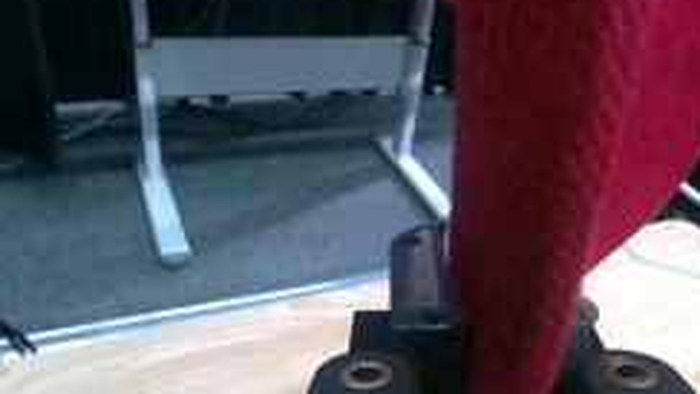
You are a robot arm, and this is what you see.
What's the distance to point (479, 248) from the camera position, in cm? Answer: 7.4 cm.
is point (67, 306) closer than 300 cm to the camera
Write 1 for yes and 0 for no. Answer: 1
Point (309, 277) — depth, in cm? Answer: 148.4 cm.
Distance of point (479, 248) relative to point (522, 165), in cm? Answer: 1.4 cm.
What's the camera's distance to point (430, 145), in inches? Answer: 83.9 in.
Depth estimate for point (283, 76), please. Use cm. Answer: 173.2 cm.
